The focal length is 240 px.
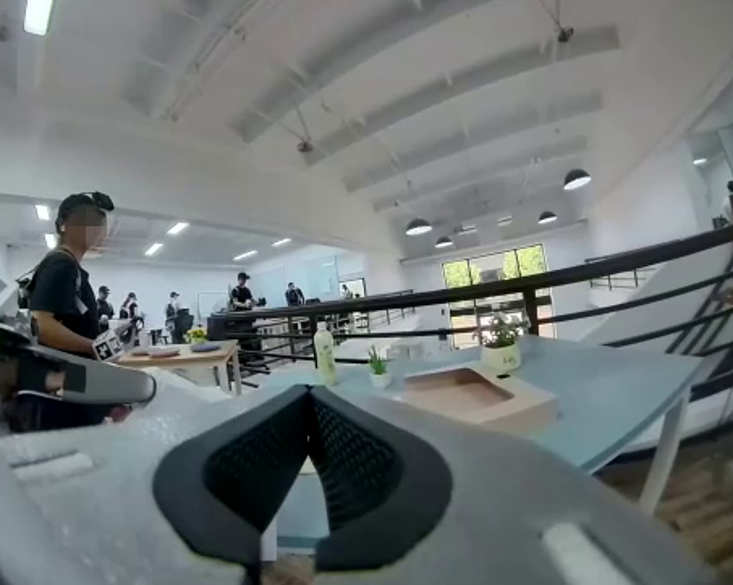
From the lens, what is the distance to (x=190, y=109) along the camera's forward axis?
199.5 cm

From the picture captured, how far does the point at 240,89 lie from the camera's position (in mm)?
2062

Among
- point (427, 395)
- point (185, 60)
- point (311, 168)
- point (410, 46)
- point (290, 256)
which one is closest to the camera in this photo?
point (427, 395)

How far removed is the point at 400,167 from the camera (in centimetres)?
467.7

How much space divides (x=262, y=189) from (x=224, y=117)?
1.210 meters

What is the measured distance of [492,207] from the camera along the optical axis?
603.0 centimetres

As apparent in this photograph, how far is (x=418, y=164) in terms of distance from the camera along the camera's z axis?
4.522m

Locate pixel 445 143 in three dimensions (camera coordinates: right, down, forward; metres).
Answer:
(1.621, -2.780, 4.220)

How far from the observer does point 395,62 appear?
2.323 metres

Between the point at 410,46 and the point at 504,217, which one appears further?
the point at 504,217

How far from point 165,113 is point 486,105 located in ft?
15.110

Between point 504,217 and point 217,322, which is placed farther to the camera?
point 504,217

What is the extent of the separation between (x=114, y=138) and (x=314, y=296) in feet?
15.770

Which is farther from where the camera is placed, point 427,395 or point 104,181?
point 104,181

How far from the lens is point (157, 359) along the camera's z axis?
1.278 metres

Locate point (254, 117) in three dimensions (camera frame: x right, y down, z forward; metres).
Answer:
(-1.432, -2.399, 2.600)

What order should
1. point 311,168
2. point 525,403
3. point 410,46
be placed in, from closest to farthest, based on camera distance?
point 525,403
point 410,46
point 311,168

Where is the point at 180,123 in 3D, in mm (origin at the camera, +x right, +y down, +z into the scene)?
(-2203, -2076, 2022)

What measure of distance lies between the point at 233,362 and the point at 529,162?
6.179 metres

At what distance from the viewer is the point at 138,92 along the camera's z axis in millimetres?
1346

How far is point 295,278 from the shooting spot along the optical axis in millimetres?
5635

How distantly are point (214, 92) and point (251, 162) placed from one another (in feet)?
4.002

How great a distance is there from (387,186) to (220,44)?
4395mm
